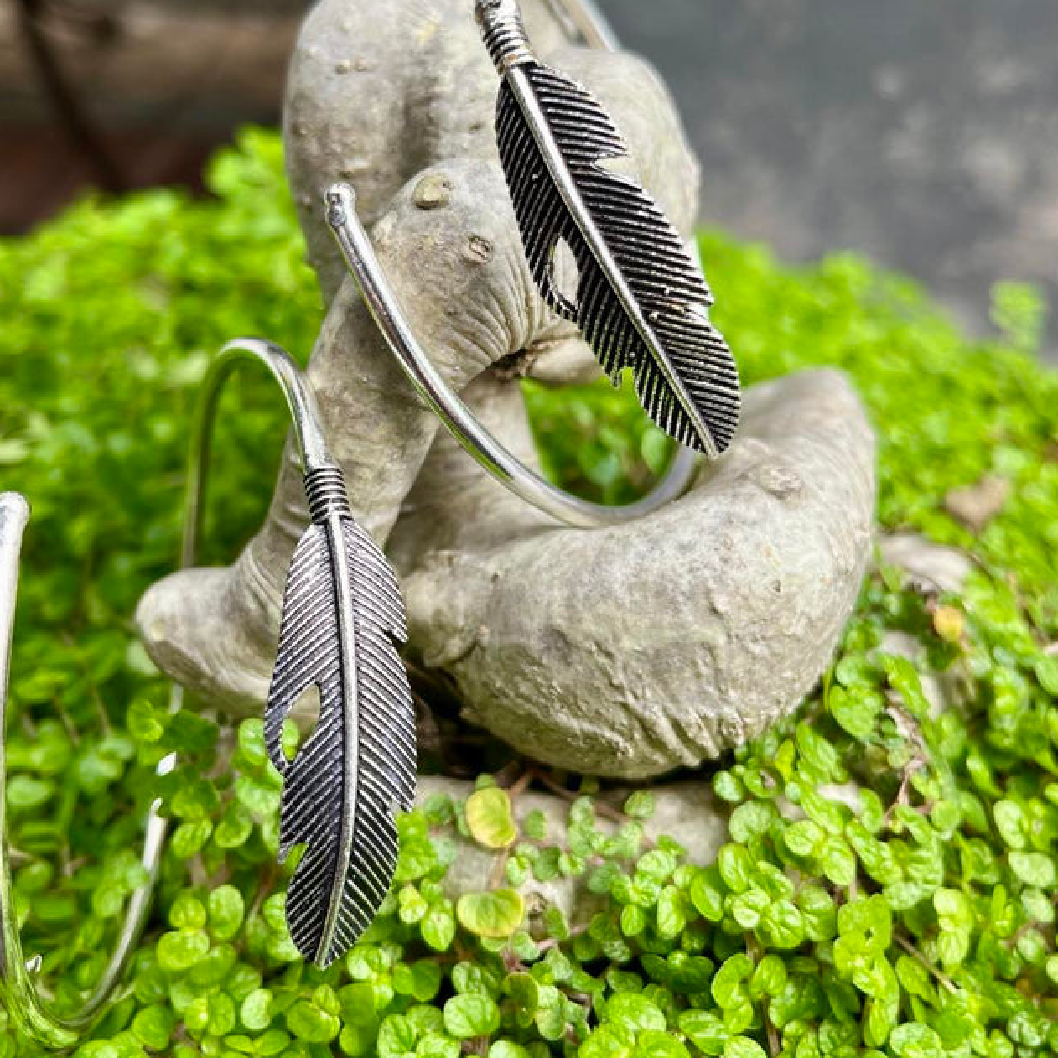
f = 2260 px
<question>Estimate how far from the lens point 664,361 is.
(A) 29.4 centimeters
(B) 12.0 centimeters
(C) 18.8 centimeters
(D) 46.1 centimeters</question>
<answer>C</answer>
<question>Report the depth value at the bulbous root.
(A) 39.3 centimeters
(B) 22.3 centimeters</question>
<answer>B</answer>
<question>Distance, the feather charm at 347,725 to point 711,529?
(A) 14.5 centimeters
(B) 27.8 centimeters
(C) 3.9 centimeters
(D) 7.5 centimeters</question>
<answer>C</answer>
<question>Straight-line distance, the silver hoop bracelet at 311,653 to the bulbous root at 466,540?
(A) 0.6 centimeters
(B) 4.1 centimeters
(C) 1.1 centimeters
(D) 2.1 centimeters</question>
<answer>B</answer>
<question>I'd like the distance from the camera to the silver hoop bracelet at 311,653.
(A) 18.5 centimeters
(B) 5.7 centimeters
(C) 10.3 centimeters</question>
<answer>A</answer>
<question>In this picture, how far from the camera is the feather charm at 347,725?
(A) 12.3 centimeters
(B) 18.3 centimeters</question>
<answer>B</answer>
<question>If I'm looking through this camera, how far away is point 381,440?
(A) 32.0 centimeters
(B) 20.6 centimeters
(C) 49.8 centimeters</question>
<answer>B</answer>
